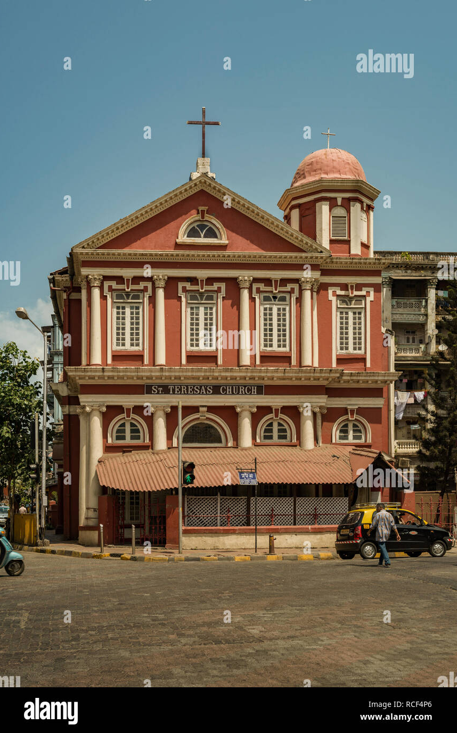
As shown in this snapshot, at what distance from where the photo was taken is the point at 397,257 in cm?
6412

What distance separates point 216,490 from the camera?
1354 inches

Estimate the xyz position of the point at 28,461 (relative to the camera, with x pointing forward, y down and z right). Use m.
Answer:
(49.19, 5.58, -11.68)

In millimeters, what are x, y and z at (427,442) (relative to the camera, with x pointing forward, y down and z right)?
(50451, 4545, 11913)

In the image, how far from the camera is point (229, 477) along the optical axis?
3163cm

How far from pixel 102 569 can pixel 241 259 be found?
53.2 ft

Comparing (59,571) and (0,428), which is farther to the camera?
(0,428)

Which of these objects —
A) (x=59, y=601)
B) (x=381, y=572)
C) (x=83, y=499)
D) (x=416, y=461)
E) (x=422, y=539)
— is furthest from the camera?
(x=416, y=461)

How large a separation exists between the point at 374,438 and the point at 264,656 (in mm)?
26988

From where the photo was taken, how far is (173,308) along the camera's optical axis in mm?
35433

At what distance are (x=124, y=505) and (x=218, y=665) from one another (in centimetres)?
2398

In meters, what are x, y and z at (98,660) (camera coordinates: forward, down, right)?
(10.96, 3.83, -1.69)

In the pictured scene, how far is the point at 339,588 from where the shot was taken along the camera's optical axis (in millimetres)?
18445

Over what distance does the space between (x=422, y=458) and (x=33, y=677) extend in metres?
42.8

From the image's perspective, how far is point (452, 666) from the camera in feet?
34.6

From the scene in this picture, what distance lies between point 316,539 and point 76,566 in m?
10.1

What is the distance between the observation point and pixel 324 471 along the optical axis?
3282cm

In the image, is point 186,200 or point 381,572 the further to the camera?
point 186,200

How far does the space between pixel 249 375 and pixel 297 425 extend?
124 inches

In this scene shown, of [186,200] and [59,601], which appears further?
[186,200]

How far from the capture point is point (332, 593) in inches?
687

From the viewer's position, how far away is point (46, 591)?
18473mm

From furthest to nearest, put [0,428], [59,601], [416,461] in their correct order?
[416,461], [0,428], [59,601]
